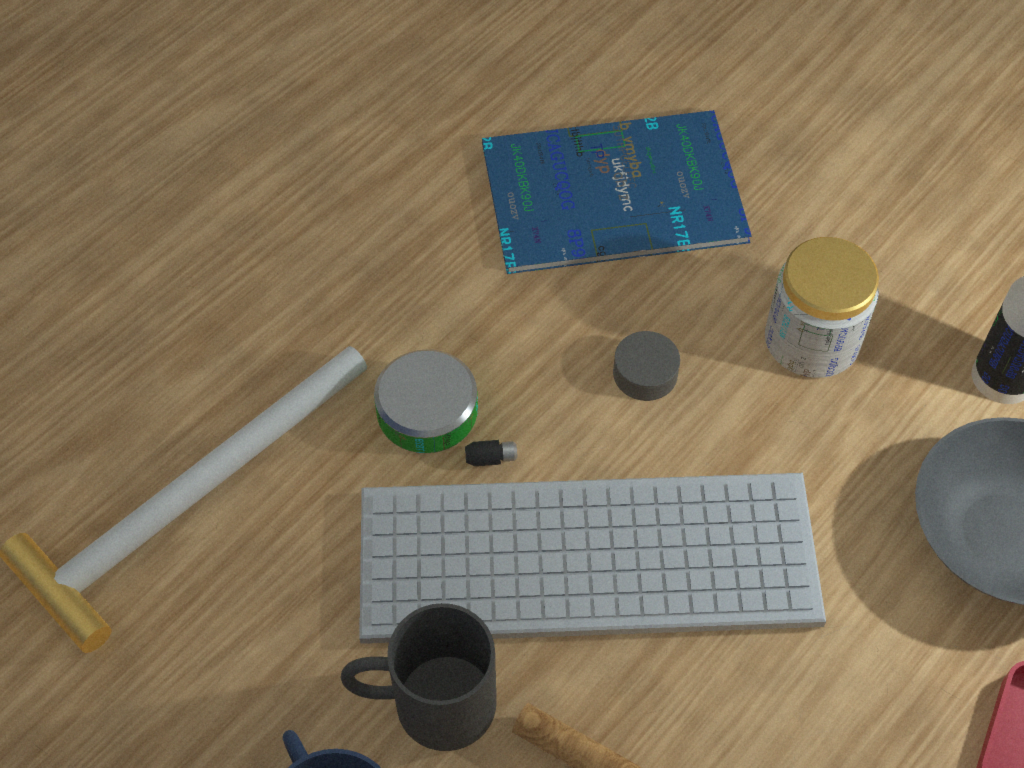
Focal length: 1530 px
Input: Checking: how far is the hammer at (164, 507) from my camera right now in m? Answer in JSON.
Output: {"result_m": 1.21}
Input: From this vantage point, how far off is the jar at (822, 307) in m? Answer in JSON.
Output: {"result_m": 1.22}
Input: how far between the jar at (822, 307) and the keyboard at (593, 555)
Give it in m. Answer in JSON.
Output: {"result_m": 0.27}
Input: Say how far the hammer at (164, 507) is from the point at (206, 668). Give it in m. Answer in JSON.
Output: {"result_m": 0.13}
